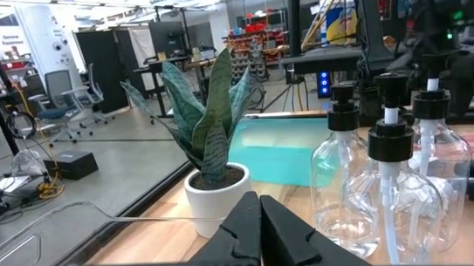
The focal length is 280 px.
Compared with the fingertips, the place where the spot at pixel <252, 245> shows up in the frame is lower.
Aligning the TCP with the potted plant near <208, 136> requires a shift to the left.
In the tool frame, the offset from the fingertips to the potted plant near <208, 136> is 4.8 cm left, 4.5 cm down and 25.8 cm forward.
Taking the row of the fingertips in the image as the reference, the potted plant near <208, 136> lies above it.
